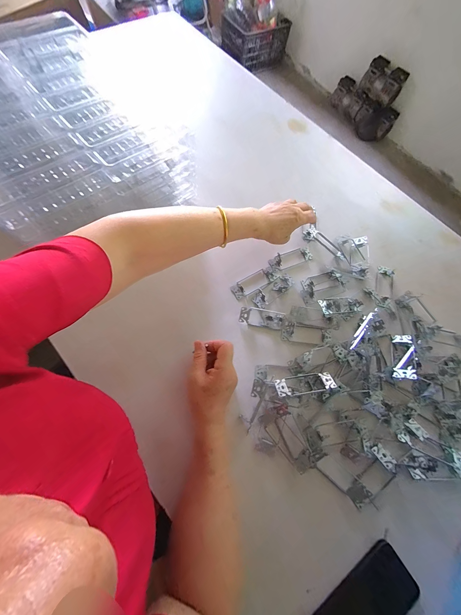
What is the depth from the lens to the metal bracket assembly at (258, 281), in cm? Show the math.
Opposite edges: (233, 295), (275, 271)
Physical size parallel to the image plane ≈ 10.7 cm
Apparent size = sqrt((275 - 233)^2 + (295 - 271)^2) = 48 px
Focal length ≈ 240 px
Distance = focal length * physical size / apparent size = 240 * 10.7 / 48 = 53.5 cm
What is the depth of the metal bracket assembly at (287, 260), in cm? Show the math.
Opposite edges: (268, 265), (311, 254)
Physical size parallel to the image plane ≈ 10.3 cm
Apparent size = sqrt((311 - 268)^2 + (265 - 254)^2) = 44 px
Distance = focal length * physical size / apparent size = 240 * 10.3 / 44 = 56.2 cm
